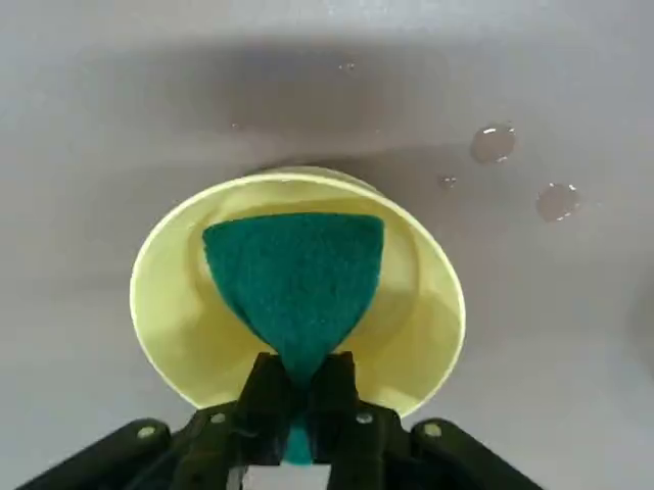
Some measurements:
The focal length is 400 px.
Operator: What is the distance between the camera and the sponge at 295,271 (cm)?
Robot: 13.1
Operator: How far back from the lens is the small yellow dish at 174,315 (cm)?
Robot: 15.8
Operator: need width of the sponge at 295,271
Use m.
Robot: 0.049
